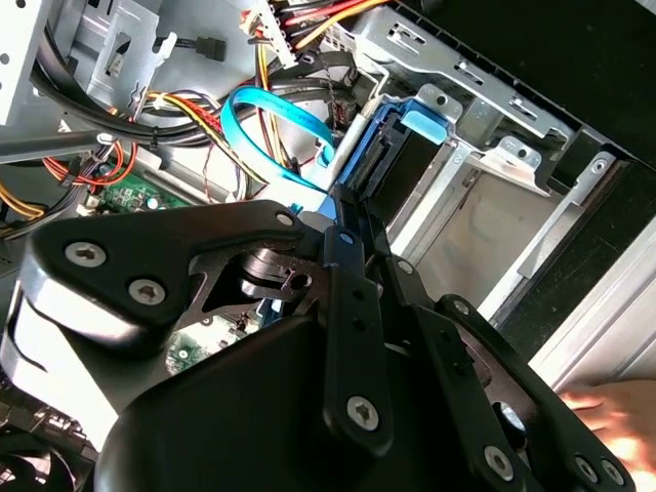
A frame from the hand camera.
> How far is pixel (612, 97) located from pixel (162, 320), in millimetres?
It's about 145 mm.
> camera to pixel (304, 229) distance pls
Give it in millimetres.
Approximately 125 mm.
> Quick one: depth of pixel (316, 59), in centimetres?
That's 22.7 cm.
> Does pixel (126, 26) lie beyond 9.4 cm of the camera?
yes
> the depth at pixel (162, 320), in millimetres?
67 mm, roughly.
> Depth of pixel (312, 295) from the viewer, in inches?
It's 4.0 in away.
